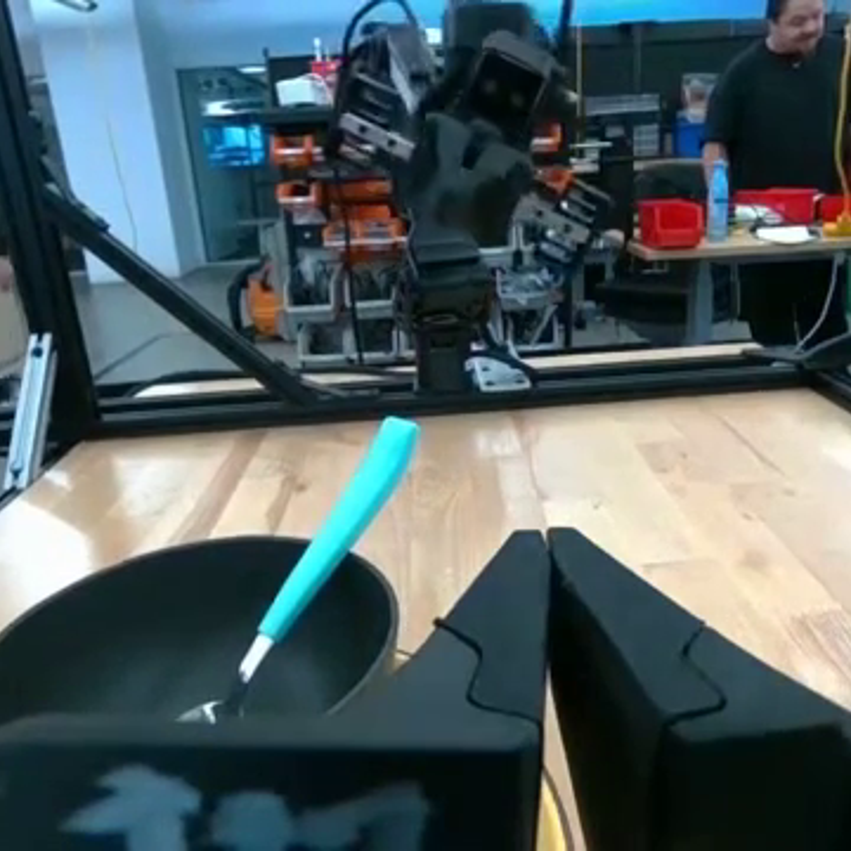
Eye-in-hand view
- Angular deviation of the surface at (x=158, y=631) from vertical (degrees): 35
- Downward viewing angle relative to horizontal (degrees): 20
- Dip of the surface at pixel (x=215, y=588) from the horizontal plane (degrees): 64
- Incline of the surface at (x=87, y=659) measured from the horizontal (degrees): 58
